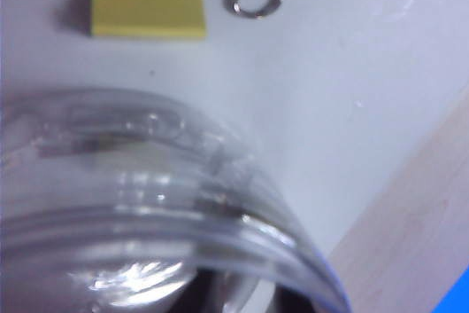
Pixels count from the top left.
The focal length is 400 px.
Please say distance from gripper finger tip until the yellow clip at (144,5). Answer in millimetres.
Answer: Distance from the claw tips to the yellow clip at (144,5) is estimated at 68mm.
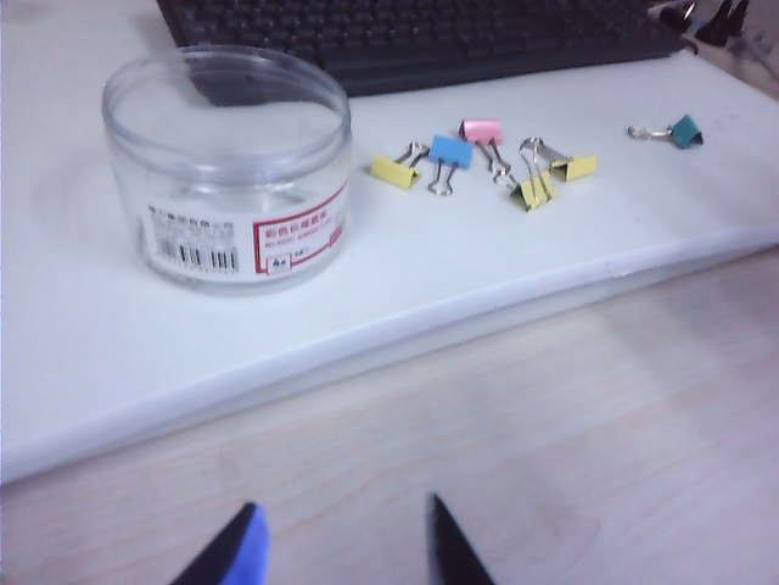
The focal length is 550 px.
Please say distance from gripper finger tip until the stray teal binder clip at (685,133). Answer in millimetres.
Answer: Distance from the claw tips to the stray teal binder clip at (685,133) is estimated at 399mm.
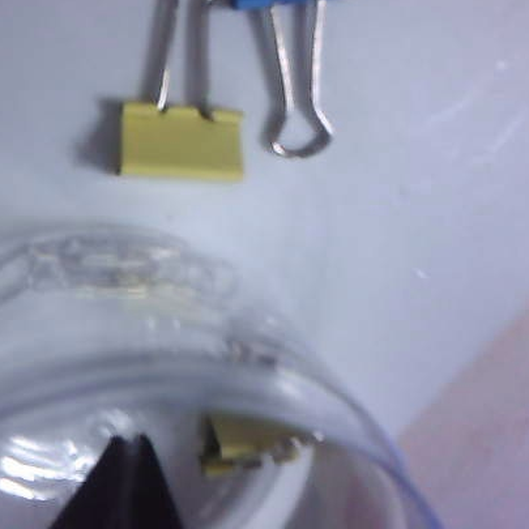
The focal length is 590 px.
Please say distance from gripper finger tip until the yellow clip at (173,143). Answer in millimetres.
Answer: Distance from the claw tips to the yellow clip at (173,143) is estimated at 60mm.
